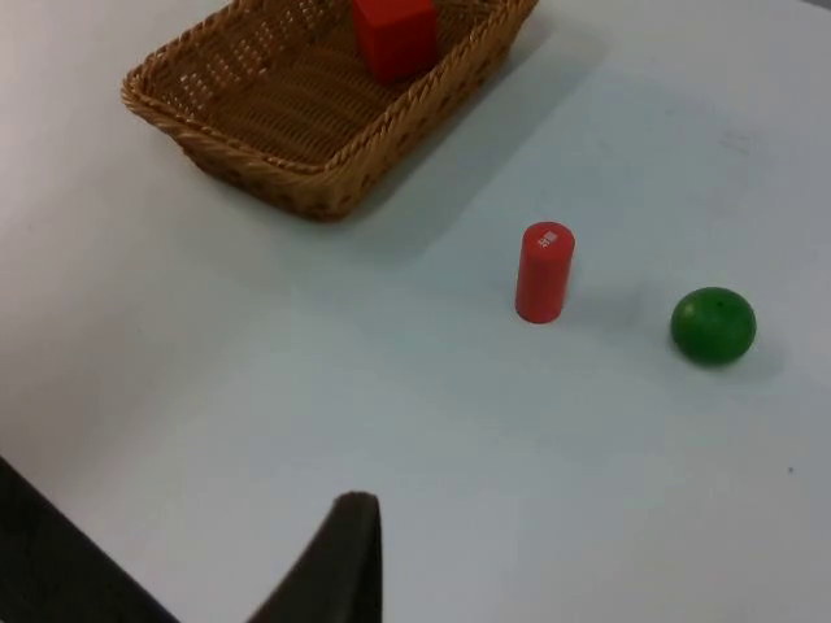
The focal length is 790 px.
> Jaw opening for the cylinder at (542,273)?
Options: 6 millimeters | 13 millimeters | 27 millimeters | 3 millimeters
27 millimeters
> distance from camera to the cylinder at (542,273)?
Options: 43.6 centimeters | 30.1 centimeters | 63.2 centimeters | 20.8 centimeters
43.6 centimeters
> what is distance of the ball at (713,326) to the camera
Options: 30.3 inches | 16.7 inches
16.7 inches
